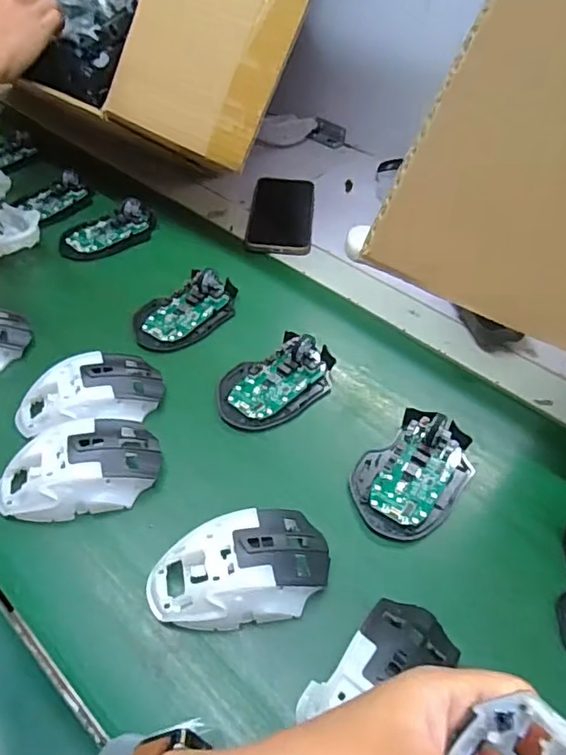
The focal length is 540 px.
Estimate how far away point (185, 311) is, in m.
0.512
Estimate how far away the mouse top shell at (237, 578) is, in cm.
34.4
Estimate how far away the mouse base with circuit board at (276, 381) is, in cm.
46.5
